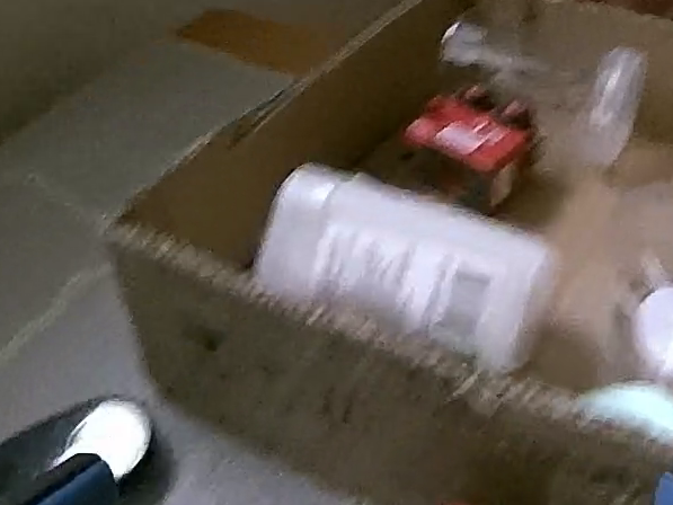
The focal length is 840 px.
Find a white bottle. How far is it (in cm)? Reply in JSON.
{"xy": [463, 280], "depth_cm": 23.8}
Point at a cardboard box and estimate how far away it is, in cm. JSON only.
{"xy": [395, 423], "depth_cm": 22.7}
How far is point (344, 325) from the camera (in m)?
0.215
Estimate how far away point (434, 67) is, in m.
0.407
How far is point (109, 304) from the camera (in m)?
0.329
